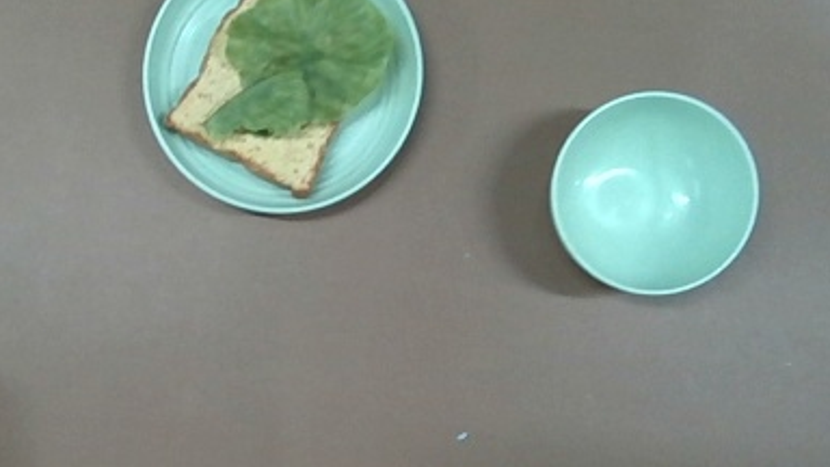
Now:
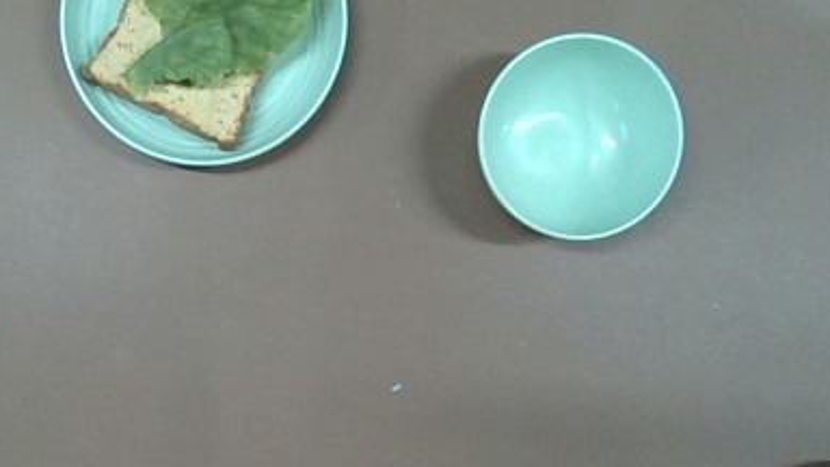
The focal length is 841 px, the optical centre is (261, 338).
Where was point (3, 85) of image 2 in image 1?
[85, 131]
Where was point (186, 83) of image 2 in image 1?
[264, 133]
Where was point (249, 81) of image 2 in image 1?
[324, 132]
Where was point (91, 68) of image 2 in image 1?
[172, 116]
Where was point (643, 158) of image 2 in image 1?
[716, 215]
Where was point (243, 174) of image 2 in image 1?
[315, 221]
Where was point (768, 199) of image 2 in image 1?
out of view
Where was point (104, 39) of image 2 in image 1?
[185, 90]
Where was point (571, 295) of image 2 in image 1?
[641, 349]
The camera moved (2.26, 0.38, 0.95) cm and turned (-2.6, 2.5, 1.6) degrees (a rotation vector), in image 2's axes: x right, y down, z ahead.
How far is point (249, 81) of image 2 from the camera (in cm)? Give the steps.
Same point in image 1: (324, 132)
Lens distortion: small
With the camera's turn undone = (324, 132) rotated by (2.6, -2.5, -1.6) degrees = (281, 90)
Parallax in x = 281 − 249 = 32 px
Pixels from centre = 281 − 261 = 20 px
Depth = (focal length × move right − pixels from centre × move ahead) / parallax = (841 × 2.26 − 20 × 0.95) / 32 = (1900.66 − 19) / 32 = 1881.66 / 32 = 58.8 cm
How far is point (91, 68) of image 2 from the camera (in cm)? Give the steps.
Same point in image 1: (172, 116)
Lens distortion: small
With the camera's turn undone = (172, 116) rotated by (2.6, -2.5, -1.6) degrees = (126, 76)
Parallax in x = 126 − 91 = 35 px
Pixels from centre = 126 − 261 = -135 px
Depth = (focal length × move right − pixels from centre × move ahead) / parallax = (841 × 2.26 − (-135) × 0.95) / 35 = (1900.66 − (-128.25)) / 35 = 2028.91 / 35 = 58.0 cm
